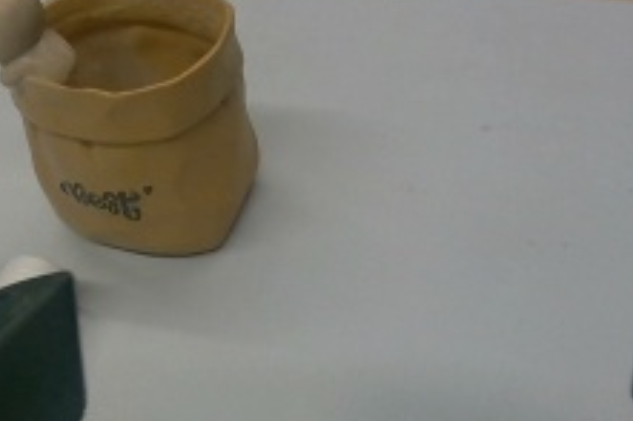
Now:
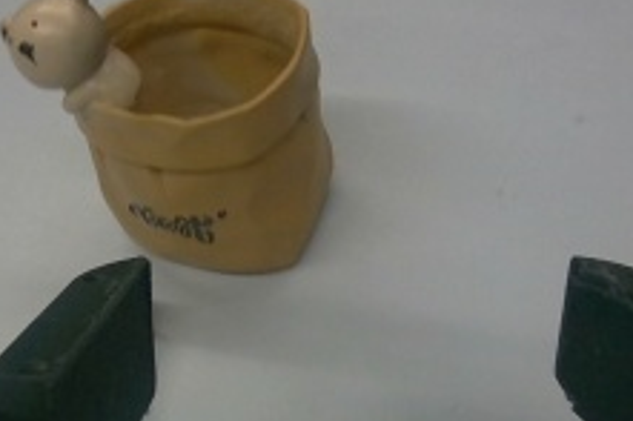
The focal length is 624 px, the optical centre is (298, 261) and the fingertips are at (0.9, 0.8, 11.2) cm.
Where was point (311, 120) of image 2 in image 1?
[234, 106]
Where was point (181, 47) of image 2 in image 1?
[118, 43]
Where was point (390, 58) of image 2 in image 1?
[316, 73]
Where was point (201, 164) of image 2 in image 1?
[129, 137]
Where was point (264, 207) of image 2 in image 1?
[189, 184]
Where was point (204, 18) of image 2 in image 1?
[140, 16]
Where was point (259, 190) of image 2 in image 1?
[184, 166]
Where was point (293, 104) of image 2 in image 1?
[217, 87]
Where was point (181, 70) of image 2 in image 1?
[117, 64]
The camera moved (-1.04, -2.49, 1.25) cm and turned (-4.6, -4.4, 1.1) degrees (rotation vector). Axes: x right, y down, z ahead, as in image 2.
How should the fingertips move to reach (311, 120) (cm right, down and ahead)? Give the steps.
Same point in image 1: (234, 106)
Lens distortion: small
Corrected for the turn = (234, 106) rotated by (4.6, 4.4, -1.1) degrees = (278, 53)
Shift in y = 53 - 120 = -67 px
Pixels from centre = 53 - 261 = -208 px
Depth = (focal length * move down - pixels from centre * move ahead) / shift = (624 * (-2.49) - (-208) * 1.25) / (-67) = (-1553.76 - (-260)) / (-67) = -1293.76 / (-67) = 19.3 cm
Right of the camera = (x - centre x) * depth / focal length = (311 - 298) * 19.3 / 624 = 0.4 cm
Down from the camera = (y - centre y) * depth / focal length = (120 - 261) * 19.3 / 624 = -4.4 cm
Offset = (right, down, depth) - fingertips = (0.4, -4.4, 19.3) - (0.9, 0.8, 11.2) = (-0.5, -5.2, 8.1) cm
Would the fingertips close on that exact spot? no
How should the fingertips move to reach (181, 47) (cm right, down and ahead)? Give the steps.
Same point in image 1: (118, 43)
Lens distortion: small
Corrected for the turn = (118, 43) rotated by (4.6, 4.4, -1.1) degrees = (159, -7)
Shift in y = -7 - 47 = -54 px
Pixels from centre = -7 - 261 = -268 px
Depth = (focal length * move down - pixels from centre * move ahead) / shift = (624 * (-2.49) - (-268) * 1.25) / (-54) = (-1553.76 - (-335)) / (-54) = -1218.76 / (-54) = 22.6 cm
Right of the camera = (x - centre x) * depth / focal length = (181 - 298) * 22.6 / 624 = -4.2 cm
Down from the camera = (y - centre y) * depth / focal length = (47 - 261) * 22.6 / 624 = -7.8 cm
Offset = (right, down, depth) - fingertips = (-4.2, -7.8, 22.6) - (0.9, 0.8, 11.2) = (-5.1, -8.6, 11.4) cm
Would the fingertips close on that exact spot? no
